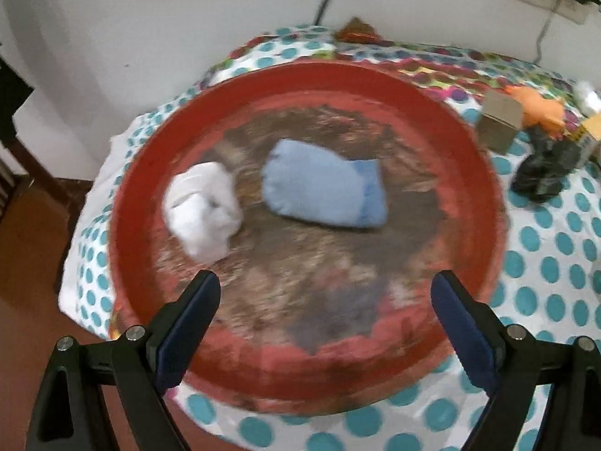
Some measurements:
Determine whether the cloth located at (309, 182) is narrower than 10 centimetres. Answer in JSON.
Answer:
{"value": true}
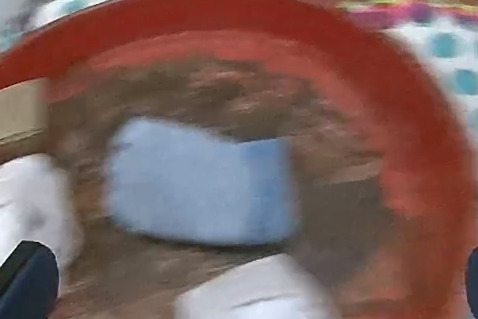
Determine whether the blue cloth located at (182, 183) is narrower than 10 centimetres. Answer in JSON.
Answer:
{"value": true}
